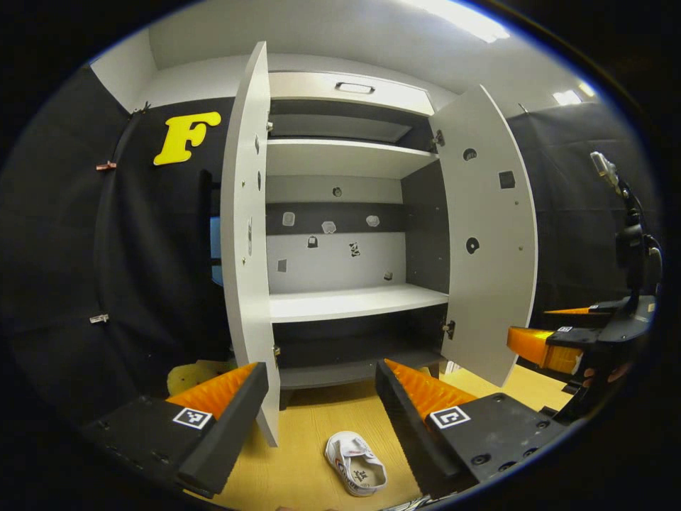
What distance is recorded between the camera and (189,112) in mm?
677

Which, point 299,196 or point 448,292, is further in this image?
point 299,196

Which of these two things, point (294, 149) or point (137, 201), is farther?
point (137, 201)

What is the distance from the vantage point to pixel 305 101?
1.493 feet

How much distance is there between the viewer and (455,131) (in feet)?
1.432

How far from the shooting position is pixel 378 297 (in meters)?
0.599

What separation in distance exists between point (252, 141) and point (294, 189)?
17.56 inches

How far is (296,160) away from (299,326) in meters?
0.588

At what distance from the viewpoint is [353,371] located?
1.661 ft

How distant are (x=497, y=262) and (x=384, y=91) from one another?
23.40 inches

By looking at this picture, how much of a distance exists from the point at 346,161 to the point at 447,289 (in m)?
0.497

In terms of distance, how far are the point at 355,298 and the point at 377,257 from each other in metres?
0.252

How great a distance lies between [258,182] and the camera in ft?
1.136

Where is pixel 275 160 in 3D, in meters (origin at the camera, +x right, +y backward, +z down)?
(-0.176, -0.565, -0.305)

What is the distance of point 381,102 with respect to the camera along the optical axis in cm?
48.4

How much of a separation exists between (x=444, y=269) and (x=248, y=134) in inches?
22.43

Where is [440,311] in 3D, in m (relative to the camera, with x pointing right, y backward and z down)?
(0.283, -0.577, 0.177)

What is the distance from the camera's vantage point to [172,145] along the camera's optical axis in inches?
26.25

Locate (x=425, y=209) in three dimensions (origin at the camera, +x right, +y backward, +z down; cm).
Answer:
(26.5, -65.0, -16.1)

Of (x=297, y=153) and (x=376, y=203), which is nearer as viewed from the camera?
(x=297, y=153)

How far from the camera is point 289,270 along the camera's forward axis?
0.707m
